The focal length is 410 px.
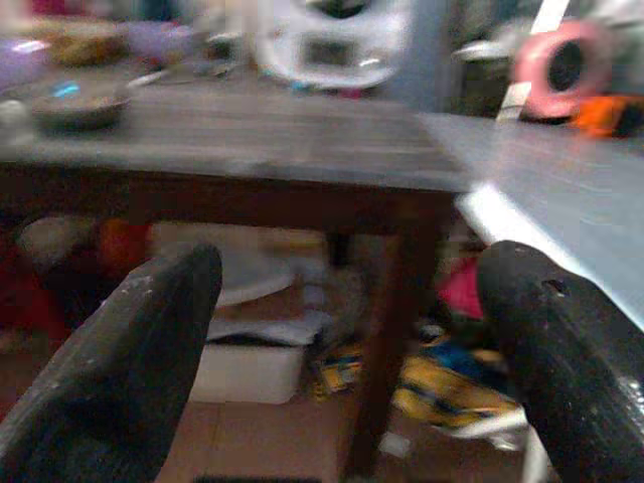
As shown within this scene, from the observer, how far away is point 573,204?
1.291ft

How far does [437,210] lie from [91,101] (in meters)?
0.40

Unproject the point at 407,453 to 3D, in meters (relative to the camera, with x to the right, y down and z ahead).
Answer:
(0.185, 0.470, 0.906)

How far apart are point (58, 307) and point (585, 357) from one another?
1032 millimetres

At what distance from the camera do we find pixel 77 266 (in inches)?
38.05

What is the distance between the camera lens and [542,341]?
0.07 m

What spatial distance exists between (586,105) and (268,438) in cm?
90.8

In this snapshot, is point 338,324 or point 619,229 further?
point 338,324

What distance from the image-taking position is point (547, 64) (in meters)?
0.67

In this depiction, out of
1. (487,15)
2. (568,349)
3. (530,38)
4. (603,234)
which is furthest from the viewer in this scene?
(487,15)

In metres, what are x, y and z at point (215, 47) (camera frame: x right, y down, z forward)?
(-0.227, -0.408, 0.852)

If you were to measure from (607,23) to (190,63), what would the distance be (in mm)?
810

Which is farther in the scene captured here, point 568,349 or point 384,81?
point 384,81

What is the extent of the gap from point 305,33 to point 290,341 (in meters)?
0.59

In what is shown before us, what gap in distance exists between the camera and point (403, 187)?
1.405 ft

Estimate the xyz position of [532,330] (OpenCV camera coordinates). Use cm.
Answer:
(3.9, 1.6, 7.5)

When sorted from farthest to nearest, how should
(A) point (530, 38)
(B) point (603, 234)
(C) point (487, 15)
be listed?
(C) point (487, 15), (A) point (530, 38), (B) point (603, 234)

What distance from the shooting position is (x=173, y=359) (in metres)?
0.07

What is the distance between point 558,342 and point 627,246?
327 mm

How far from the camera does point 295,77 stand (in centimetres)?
72.3

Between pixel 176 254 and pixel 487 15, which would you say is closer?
pixel 176 254

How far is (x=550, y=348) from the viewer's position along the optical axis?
70mm

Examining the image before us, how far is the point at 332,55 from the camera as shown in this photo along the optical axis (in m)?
0.73
